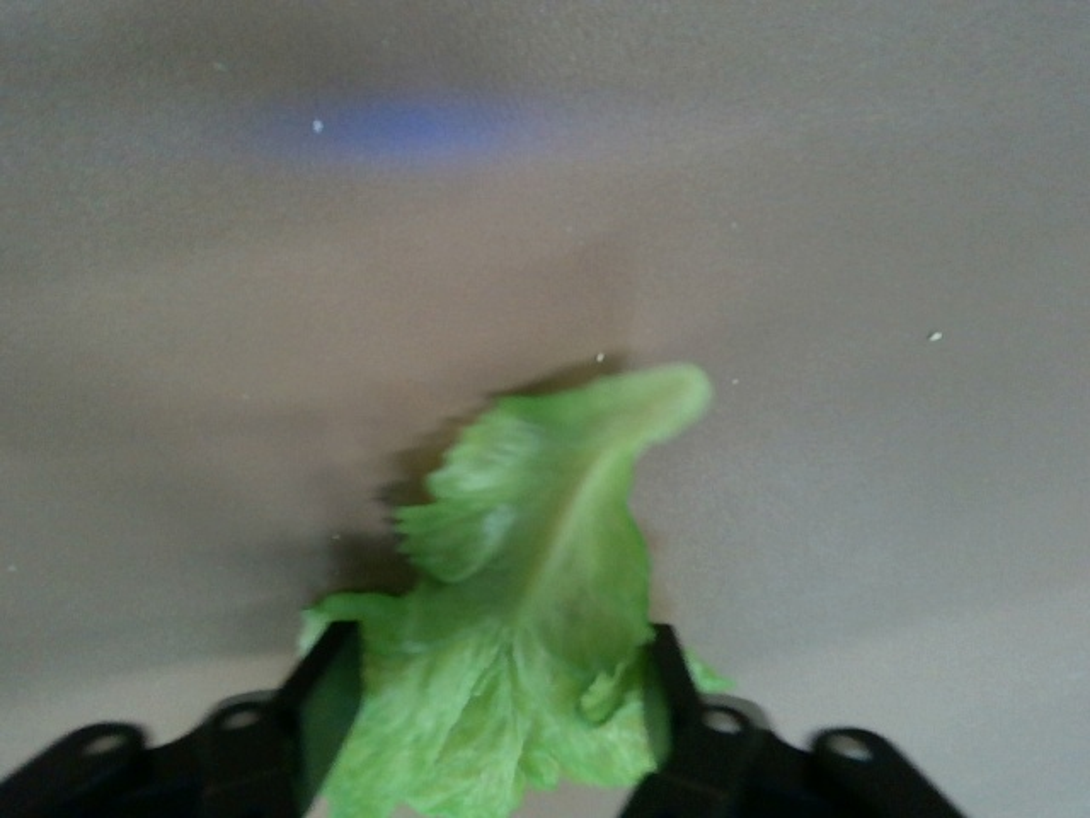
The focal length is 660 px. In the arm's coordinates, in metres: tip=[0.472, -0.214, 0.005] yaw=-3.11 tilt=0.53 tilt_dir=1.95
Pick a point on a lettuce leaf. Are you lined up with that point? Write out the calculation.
Lettuce leaf: pixel (530, 580)
Spot straight below the gripper: (506, 652)
Error right in the picture ≈ 0.005 m
Error up in the picture ≈ 0.036 m
Picture right, in the arm's axes = (cos(yaw), sin(yaw)) = (cos(-3.11), sin(-3.11)) = (-1.000, -0.032)
Picture up, in the arm's axes = (-sin(yaw), cos(yaw)) = (0.032, -1.000)
Move = error right × picture right + error up × picture up = 0.005 × (-1.000, -0.032) + 0.036 × (0.032, -1.000) = (-0.004, -0.036) m
New position = tip + move = (0.472, -0.214) + (-0.004, -0.036) = (0.468, -0.250) m
Length of the move = √((-0.004)² + (-0.036)²) = 0.036 m
Lined up (within 0.02 m)? 0.036 ≥ 0.02, so no
